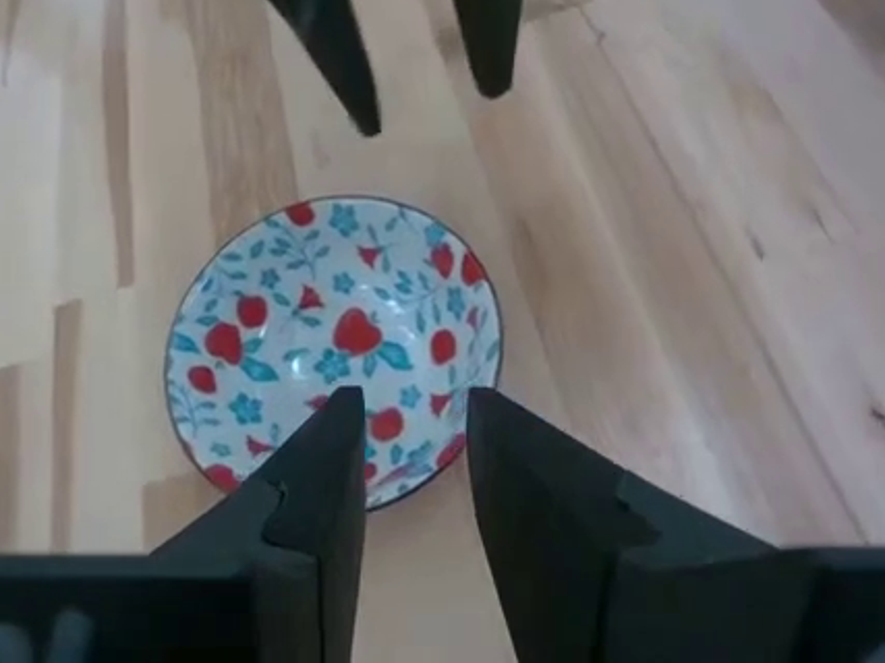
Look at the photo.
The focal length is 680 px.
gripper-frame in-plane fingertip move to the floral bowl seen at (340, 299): 1.4 centimeters left and 4.6 centimeters down
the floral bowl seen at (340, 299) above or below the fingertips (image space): above
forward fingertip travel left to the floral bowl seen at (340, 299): 17.0 centimeters
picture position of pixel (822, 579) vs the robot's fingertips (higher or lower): lower
